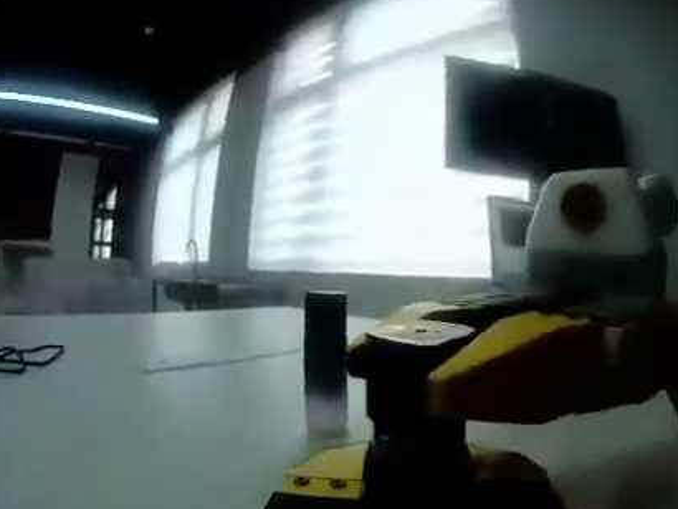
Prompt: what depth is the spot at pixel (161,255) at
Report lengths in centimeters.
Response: 363.2

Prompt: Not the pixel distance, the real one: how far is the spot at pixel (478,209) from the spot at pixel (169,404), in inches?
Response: 50.2

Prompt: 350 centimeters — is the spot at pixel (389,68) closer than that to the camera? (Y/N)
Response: Y.

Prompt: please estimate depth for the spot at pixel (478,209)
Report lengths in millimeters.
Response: 1314

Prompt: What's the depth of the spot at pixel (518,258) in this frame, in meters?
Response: 0.938

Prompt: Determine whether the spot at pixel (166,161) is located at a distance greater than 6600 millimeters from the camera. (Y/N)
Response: N.

